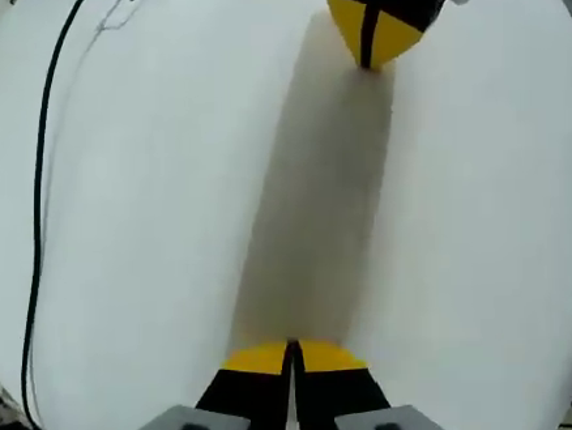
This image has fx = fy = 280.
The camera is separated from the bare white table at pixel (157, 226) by 154 mm.
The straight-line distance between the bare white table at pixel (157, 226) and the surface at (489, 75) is 261 mm.
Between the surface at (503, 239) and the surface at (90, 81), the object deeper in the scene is the surface at (90, 81).
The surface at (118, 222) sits 157 mm from the camera.
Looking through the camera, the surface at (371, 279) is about 142 mm away.
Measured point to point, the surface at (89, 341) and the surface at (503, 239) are 298 mm apart.
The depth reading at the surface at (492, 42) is 154 mm.
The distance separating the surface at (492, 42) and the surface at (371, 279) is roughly 230 mm.
